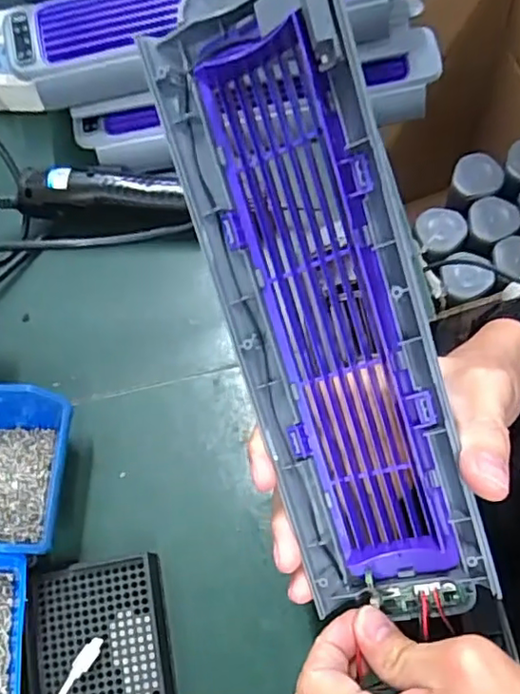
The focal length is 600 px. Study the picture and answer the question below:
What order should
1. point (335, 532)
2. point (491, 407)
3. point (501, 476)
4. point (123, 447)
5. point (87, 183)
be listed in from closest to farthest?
1. point (501, 476)
2. point (491, 407)
3. point (335, 532)
4. point (123, 447)
5. point (87, 183)

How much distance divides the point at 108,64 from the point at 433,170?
104.3 cm

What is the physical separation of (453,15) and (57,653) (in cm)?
110.8

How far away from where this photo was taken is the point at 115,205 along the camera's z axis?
0.515 metres

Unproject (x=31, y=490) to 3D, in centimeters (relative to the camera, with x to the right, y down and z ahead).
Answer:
(-16.5, 10.7, 42.6)

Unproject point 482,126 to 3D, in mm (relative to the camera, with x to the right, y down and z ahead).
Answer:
(458, -428, 1351)

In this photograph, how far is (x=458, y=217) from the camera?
100.8 centimetres

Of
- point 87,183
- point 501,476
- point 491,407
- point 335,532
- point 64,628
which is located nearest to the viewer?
point 501,476

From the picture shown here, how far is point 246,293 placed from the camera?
286mm

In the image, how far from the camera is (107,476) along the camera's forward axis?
436 millimetres

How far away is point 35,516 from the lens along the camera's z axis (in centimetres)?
41.8

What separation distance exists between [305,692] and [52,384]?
321 mm

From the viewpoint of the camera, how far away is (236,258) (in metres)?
0.287

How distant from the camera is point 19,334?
0.508 m

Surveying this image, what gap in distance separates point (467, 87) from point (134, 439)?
1.081m

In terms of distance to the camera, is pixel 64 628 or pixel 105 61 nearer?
pixel 64 628

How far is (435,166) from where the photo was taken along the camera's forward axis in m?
1.415

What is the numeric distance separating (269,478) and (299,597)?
6.2 cm

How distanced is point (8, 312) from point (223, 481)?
0.236 meters

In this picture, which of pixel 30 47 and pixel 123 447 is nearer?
pixel 123 447

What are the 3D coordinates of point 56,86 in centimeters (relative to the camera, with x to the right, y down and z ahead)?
(-15.8, -19.3, 52.3)

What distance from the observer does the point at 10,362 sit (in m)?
0.492

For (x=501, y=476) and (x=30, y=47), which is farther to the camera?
(x=30, y=47)
